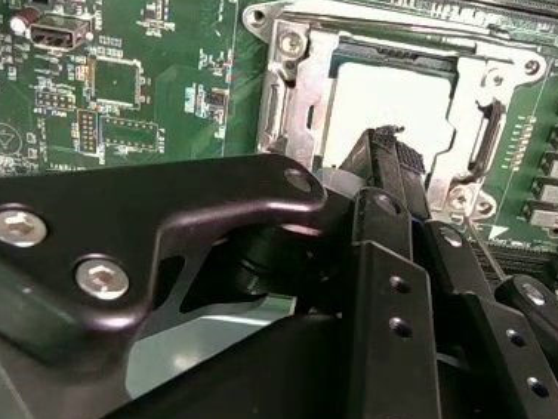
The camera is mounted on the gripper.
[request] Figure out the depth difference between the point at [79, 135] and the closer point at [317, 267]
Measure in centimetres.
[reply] 10.1 centimetres.
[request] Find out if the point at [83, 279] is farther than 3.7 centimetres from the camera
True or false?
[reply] True.
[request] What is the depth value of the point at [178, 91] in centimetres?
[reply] 20.5 centimetres.
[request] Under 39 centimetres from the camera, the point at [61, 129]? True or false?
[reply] True.
